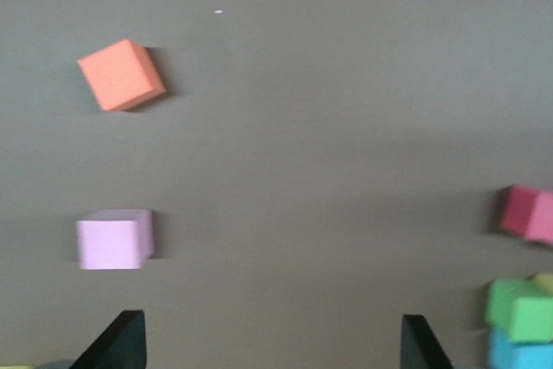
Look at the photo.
required jaw opening for the pale pink block at <114, 235> (cm):
8.6
camera depth of the red-pink block at <538, 215> (cm):
54.1
